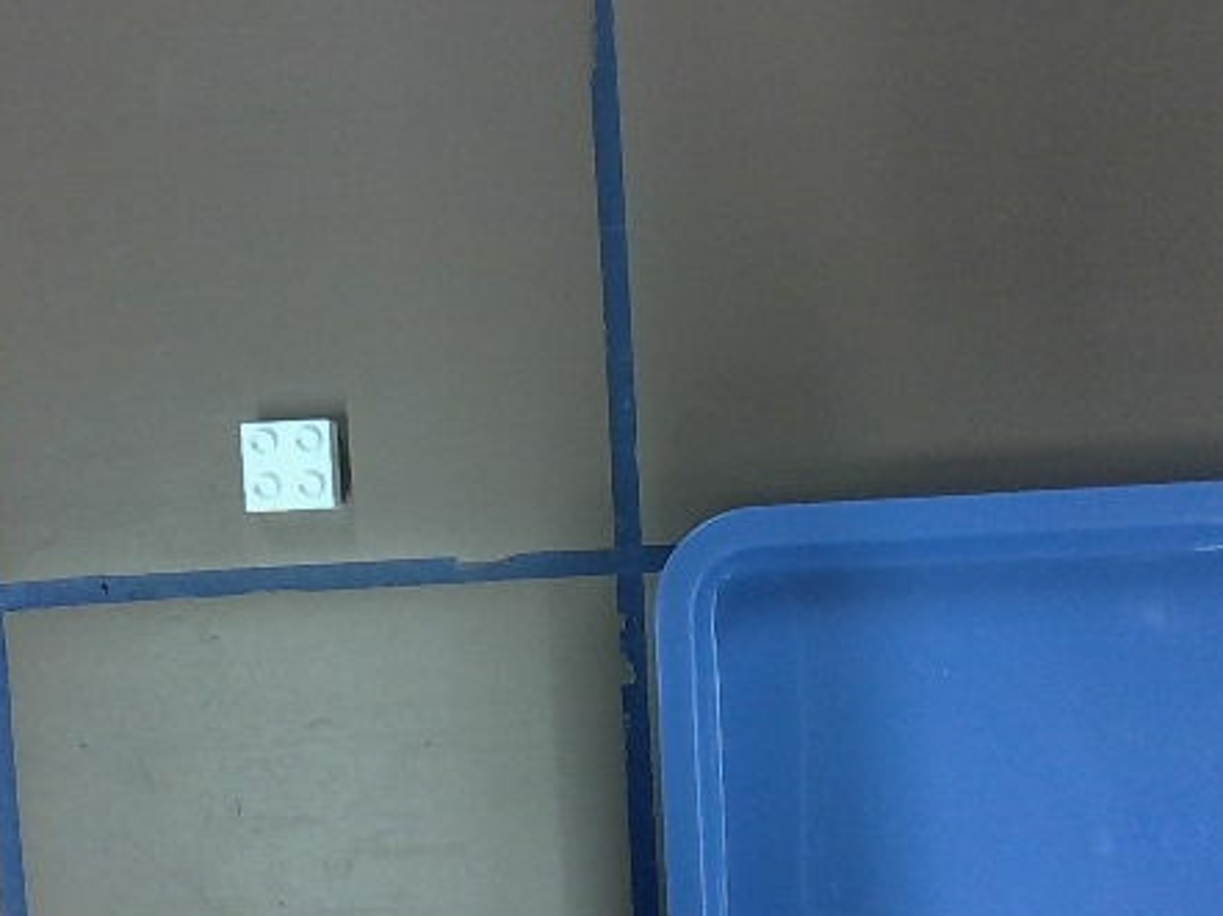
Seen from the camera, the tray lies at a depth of 48.2 centimetres.
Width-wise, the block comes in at 3.9 centimetres.
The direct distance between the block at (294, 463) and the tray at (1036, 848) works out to 31.2 centimetres.
